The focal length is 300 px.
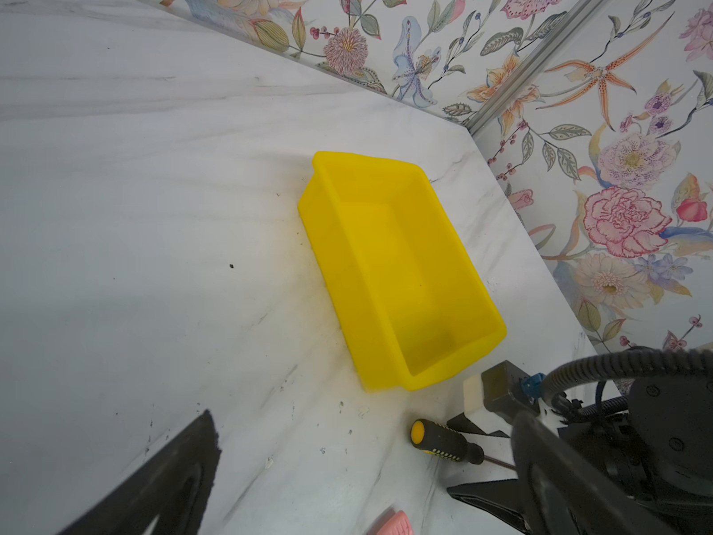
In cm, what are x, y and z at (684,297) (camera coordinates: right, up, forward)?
(63.2, -5.3, 55.3)

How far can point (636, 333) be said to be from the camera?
0.61 metres

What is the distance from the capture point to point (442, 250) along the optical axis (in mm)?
382

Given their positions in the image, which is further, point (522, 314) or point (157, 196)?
point (522, 314)

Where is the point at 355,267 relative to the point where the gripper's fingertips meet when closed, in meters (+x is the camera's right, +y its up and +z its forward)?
(-0.004, 0.049, 0.176)

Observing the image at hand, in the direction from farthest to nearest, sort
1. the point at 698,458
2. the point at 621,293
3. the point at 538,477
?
the point at 621,293
the point at 698,458
the point at 538,477

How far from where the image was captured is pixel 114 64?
0.32 metres

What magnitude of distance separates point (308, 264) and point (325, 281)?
26 mm

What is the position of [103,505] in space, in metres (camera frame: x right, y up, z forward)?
(-0.051, -0.045, 0.064)

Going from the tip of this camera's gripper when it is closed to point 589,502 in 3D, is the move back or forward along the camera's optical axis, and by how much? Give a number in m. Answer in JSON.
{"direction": "back", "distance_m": 0.033}

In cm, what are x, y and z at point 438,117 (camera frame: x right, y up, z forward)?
(19.8, 33.9, 70.7)

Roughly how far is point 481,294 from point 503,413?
0.500 feet

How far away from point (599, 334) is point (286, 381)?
2.406 feet

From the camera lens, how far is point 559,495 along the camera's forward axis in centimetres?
7.4

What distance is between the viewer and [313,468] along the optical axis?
0.801ft

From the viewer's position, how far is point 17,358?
18.9 cm

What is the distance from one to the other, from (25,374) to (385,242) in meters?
0.33

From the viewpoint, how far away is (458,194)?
1.922 ft

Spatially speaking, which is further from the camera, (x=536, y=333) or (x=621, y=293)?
(x=621, y=293)

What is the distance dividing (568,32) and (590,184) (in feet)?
1.06

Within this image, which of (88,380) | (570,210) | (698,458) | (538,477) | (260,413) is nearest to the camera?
(538,477)

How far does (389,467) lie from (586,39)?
0.86 meters

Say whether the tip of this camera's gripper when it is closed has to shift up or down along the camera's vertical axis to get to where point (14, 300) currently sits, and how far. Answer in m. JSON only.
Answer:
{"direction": "up", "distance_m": 0.029}

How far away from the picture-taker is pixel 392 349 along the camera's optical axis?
0.25 m

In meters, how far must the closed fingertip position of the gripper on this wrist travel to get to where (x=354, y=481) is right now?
0.20

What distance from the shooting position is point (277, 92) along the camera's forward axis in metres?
0.43

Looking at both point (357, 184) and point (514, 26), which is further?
point (514, 26)
